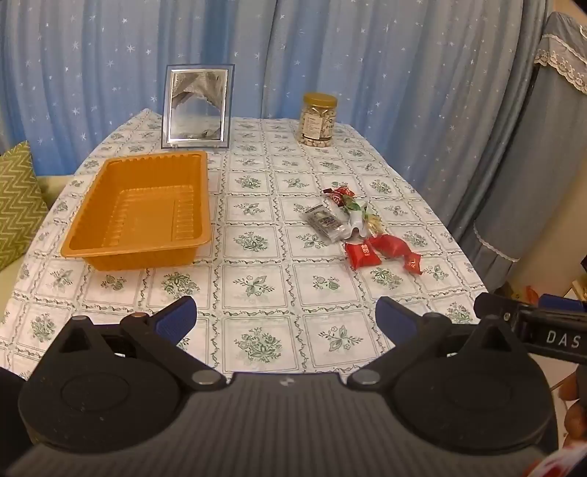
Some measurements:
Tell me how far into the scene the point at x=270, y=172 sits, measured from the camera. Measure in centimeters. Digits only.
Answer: 60
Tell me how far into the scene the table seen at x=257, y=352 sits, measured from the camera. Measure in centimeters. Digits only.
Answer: 29
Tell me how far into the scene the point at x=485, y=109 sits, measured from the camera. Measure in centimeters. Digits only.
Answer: 97
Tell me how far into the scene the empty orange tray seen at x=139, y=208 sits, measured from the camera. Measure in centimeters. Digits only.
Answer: 45
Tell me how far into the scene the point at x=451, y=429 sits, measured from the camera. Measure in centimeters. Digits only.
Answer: 4
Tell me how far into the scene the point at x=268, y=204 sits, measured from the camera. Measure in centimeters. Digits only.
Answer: 51
